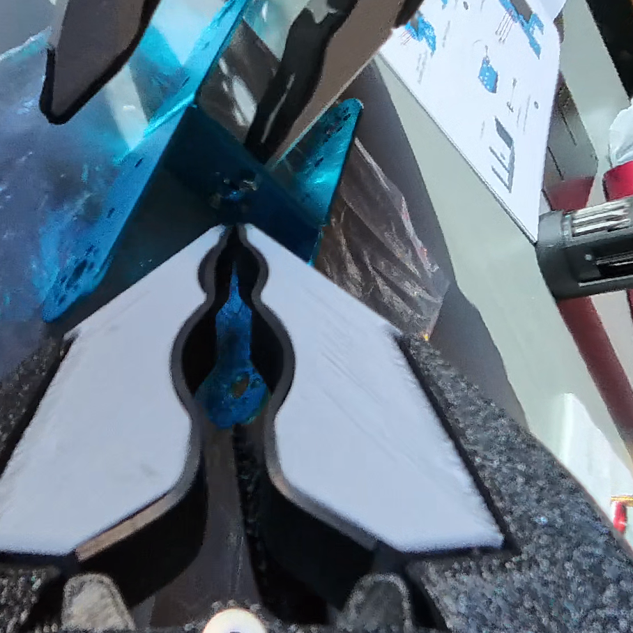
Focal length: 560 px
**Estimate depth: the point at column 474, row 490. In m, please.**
0.074m.

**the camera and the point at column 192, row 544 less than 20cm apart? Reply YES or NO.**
YES.

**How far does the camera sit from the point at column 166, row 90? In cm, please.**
16.4cm.

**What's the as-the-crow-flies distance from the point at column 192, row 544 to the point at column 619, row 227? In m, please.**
0.328m.

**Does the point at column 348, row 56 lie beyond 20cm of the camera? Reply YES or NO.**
NO.

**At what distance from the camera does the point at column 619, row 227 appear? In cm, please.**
33.7cm.

